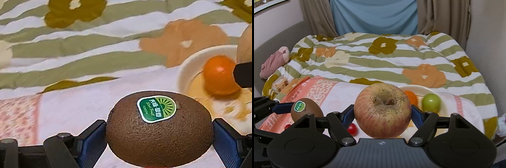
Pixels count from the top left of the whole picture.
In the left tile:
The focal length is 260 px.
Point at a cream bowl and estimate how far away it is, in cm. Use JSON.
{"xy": [190, 64], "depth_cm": 40.6}
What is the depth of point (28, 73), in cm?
73.2
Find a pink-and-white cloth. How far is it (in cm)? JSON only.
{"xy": [67, 102], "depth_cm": 38.6}
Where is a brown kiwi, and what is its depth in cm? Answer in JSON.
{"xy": [159, 128], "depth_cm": 12.7}
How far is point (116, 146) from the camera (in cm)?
13.0
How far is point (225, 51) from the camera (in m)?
0.431
